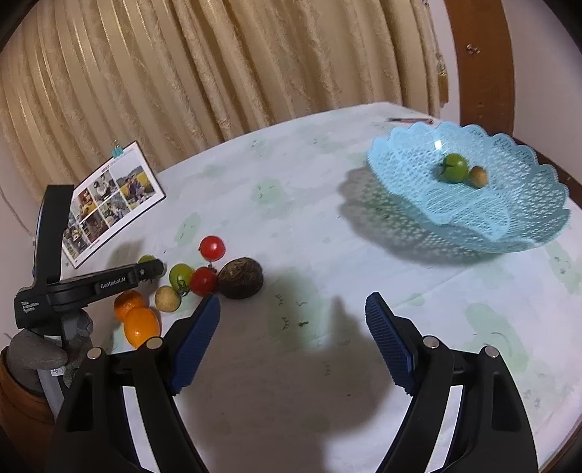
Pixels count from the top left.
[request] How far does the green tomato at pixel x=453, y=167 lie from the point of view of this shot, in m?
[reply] It's about 0.197 meters away.
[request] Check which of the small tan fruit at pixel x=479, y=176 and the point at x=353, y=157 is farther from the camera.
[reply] The point at x=353, y=157 is the more distant one.
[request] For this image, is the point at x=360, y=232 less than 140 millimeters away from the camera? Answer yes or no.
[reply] no
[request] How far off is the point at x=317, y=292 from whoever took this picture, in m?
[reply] 0.175 meters from the camera.
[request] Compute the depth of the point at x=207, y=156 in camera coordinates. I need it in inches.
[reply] The point at x=207, y=156 sits about 19.1 inches away.
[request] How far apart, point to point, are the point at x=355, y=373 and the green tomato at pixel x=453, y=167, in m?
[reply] Best guess: 0.223 meters.
